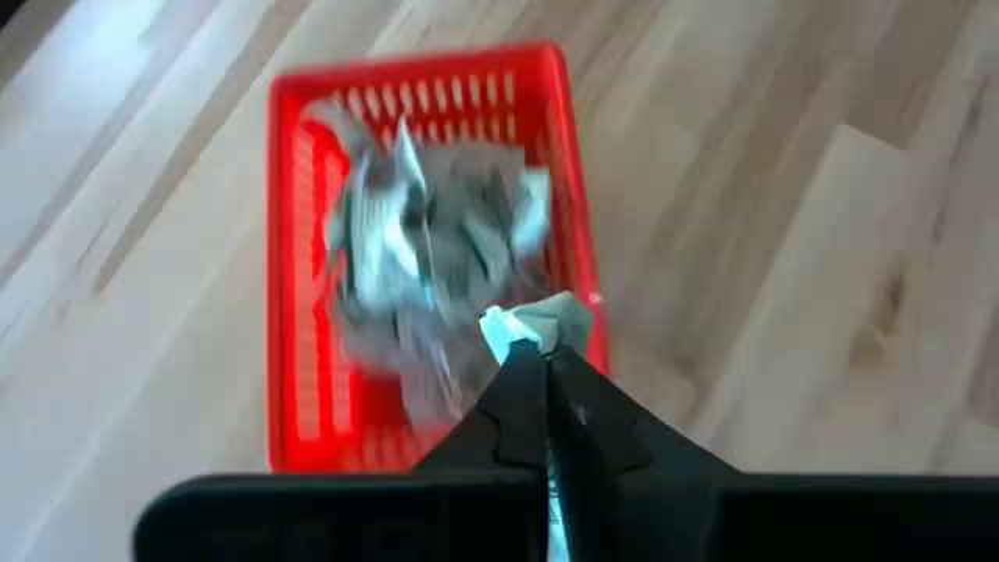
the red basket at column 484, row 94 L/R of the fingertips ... Left
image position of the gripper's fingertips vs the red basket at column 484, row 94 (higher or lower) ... Lower
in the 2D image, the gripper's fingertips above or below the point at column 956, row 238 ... Below
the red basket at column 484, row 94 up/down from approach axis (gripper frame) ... Up by 6 centimetres
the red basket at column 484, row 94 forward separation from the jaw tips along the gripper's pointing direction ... 12 centimetres
